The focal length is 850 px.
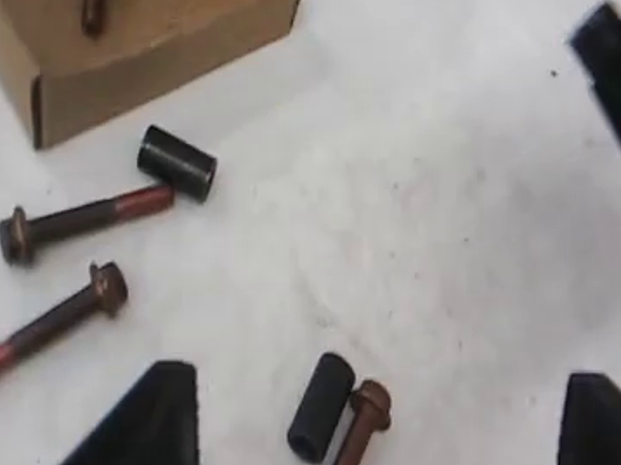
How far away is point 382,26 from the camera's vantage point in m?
0.426

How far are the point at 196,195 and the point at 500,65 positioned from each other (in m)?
0.183

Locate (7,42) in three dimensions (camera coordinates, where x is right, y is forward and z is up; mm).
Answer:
(-113, 329, 72)

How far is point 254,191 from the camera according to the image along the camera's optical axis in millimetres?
362

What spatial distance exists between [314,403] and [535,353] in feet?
0.342

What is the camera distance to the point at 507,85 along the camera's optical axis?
426mm

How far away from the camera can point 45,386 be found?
1.008 ft

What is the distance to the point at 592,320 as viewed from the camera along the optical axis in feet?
1.229

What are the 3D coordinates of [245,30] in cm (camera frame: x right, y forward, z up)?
(-2.8, 36.7, 8.7)

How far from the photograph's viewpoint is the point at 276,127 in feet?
1.249

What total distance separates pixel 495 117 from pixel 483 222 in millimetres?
63

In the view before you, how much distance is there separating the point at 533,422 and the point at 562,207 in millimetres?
107

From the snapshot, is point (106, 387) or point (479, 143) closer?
point (106, 387)

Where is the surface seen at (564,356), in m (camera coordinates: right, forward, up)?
(0.108, 0.362, -0.053)

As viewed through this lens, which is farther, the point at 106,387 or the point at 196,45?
the point at 196,45

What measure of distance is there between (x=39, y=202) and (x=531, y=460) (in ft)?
0.706

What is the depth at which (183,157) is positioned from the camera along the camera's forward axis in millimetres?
344

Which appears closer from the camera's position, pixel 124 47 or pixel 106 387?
pixel 106 387

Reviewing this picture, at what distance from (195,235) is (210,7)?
12.1 centimetres

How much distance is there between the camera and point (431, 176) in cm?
38.8

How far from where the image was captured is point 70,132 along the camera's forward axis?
34.7 centimetres
